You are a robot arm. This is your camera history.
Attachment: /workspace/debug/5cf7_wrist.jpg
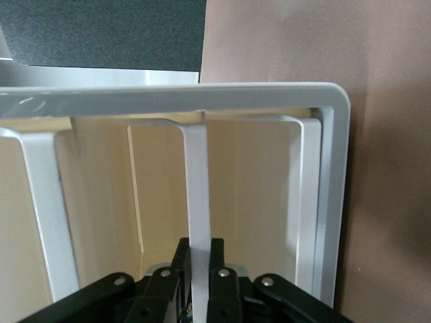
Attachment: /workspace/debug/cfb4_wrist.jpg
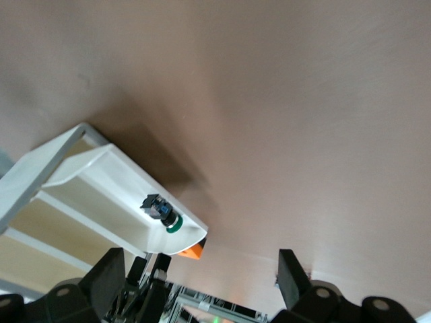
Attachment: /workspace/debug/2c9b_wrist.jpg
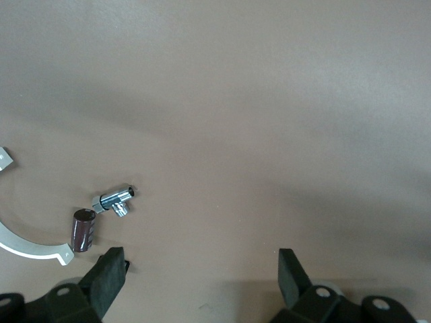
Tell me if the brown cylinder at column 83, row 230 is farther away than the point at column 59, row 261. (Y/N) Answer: N
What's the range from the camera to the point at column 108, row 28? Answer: 29.8 centimetres
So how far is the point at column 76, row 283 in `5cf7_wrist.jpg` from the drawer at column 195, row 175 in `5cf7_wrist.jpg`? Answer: 7.6 centimetres
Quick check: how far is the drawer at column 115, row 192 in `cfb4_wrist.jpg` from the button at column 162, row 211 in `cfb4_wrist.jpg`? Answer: 13.6 centimetres
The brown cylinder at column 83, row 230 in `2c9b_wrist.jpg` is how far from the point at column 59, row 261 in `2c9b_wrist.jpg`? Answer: 11.4 centimetres
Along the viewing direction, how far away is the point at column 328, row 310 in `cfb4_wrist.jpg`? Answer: 9.4 centimetres
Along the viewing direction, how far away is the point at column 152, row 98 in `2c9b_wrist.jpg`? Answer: 32.9 centimetres
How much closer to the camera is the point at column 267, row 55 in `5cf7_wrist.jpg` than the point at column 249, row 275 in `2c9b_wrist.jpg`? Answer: 18.8 centimetres
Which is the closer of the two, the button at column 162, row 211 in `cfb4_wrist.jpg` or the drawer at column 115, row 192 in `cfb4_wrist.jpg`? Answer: The button
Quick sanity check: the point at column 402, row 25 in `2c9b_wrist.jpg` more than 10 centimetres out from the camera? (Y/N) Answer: Y
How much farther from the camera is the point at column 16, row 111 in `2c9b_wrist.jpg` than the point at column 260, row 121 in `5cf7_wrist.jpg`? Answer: 12.5 centimetres
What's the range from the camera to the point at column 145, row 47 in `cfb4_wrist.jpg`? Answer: 32.9 centimetres
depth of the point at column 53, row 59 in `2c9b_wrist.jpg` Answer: 31.1 centimetres
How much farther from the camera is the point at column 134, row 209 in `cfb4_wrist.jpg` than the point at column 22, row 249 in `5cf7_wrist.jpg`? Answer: 41.0 centimetres
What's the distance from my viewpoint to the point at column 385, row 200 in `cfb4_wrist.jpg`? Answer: 40.0 centimetres
